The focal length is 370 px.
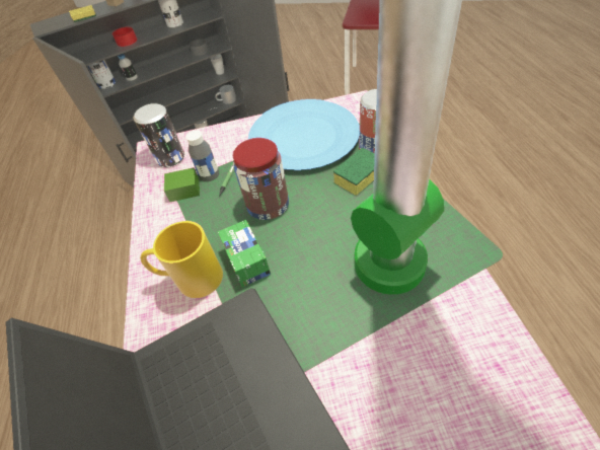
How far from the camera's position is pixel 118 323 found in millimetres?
1625

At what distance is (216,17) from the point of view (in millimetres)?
1941

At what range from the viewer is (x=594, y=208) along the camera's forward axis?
175.9 centimetres

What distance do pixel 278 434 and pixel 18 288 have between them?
1.90m

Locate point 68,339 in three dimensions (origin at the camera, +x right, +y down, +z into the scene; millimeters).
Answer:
(-281, 138, 449)

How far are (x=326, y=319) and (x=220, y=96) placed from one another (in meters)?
2.14

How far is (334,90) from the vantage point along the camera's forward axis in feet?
8.58

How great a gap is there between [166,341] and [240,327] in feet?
0.37

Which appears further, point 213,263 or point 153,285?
point 153,285

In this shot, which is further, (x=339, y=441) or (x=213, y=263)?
(x=213, y=263)

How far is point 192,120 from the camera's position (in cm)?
225.6

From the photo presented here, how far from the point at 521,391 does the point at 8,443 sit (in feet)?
5.65

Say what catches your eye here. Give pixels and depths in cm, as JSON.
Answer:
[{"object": "can", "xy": [159, 135], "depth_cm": 76.2}, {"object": "box", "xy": [244, 252], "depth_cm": 59.5}, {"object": "mug", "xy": [192, 270], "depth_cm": 54.9}, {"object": "sponge", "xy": [356, 171], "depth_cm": 71.1}]

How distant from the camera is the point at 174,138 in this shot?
794mm

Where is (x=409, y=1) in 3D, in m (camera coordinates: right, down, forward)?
(0.084, -0.171, 0.288)

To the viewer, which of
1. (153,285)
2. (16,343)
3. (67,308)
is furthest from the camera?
(67,308)

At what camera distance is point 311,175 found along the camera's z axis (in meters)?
0.76

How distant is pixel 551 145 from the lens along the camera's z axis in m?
2.06
